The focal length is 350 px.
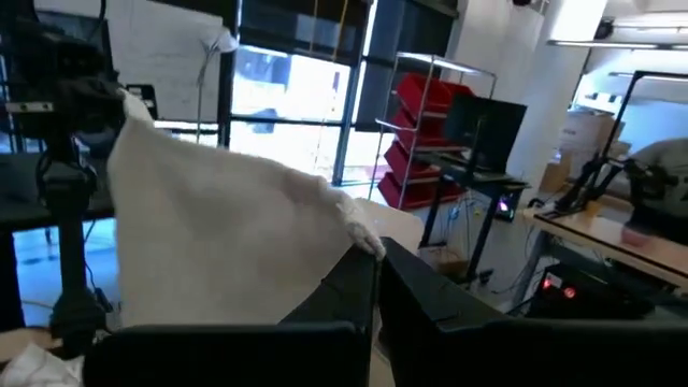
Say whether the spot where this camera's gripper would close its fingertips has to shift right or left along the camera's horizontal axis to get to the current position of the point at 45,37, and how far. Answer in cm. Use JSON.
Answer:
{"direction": "left", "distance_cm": 38.8}

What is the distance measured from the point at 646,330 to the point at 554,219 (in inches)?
106.93

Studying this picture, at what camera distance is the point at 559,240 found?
266.5cm

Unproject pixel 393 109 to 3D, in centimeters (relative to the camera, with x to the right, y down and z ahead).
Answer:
(53.5, -90.9, 367.2)

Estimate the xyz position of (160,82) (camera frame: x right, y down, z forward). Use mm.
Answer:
(-1456, -899, 2746)

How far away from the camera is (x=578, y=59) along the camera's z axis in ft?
14.46

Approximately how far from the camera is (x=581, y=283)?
93.16 inches

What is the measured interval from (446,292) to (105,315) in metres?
0.89

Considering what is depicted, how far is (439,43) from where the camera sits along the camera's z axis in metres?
4.08

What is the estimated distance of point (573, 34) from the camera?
4355mm

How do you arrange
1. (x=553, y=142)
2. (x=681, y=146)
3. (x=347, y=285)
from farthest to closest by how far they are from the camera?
(x=553, y=142) → (x=681, y=146) → (x=347, y=285)

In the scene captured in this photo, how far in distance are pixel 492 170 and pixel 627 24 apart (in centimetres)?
362.1

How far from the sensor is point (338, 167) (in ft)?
13.51

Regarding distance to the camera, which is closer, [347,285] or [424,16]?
[347,285]

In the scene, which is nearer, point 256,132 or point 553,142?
point 256,132

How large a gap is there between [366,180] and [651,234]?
107.37 inches

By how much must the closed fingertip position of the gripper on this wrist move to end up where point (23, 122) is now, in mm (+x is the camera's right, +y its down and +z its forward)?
(-362, -99, 268)

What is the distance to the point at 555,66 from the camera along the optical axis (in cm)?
443.9

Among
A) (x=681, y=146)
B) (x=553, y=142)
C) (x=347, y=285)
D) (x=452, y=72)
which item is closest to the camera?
(x=347, y=285)

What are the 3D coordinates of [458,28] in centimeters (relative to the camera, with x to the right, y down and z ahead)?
(132.7, -192.1, 397.8)

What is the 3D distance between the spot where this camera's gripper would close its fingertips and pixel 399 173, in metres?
3.36

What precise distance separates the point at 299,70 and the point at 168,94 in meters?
1.26

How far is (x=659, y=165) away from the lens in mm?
2752

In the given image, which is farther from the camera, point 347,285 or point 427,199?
point 427,199

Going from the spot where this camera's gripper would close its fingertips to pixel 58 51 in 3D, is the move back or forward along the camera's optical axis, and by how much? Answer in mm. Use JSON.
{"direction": "forward", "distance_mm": 311}

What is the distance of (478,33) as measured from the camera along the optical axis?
4.04 m

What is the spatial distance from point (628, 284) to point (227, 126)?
3.33 metres
